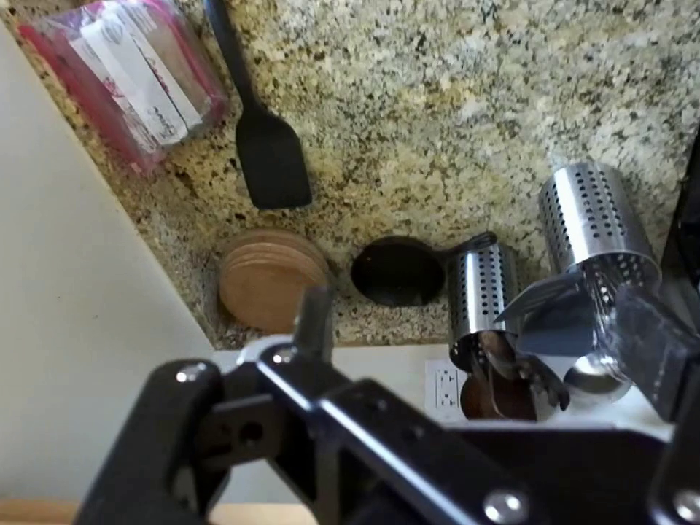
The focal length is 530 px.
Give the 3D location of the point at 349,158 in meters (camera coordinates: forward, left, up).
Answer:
(0.766, 0.000, 0.149)

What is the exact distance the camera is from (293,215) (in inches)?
33.74

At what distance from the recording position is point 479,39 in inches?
24.53

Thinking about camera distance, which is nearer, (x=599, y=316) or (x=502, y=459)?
(x=502, y=459)

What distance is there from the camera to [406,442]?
83mm

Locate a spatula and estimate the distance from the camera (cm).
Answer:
(273, 157), 76.4 cm

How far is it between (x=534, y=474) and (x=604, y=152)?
719 millimetres

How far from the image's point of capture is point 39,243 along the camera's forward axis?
24.12 inches

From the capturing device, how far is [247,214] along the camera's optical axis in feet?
2.843

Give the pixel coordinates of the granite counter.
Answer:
[415, 130]

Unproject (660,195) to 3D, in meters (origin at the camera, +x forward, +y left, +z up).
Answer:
(0.740, -0.441, 0.096)

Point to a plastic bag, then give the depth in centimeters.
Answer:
[138, 79], 63.6 centimeters

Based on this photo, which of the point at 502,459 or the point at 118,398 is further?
the point at 118,398

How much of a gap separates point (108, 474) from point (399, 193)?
734 millimetres

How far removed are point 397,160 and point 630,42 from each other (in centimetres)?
31.7

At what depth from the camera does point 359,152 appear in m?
0.756

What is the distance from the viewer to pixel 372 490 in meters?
0.086

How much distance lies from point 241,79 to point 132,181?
20.8 cm

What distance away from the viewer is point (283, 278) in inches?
33.24

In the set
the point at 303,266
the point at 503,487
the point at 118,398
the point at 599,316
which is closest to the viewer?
the point at 503,487
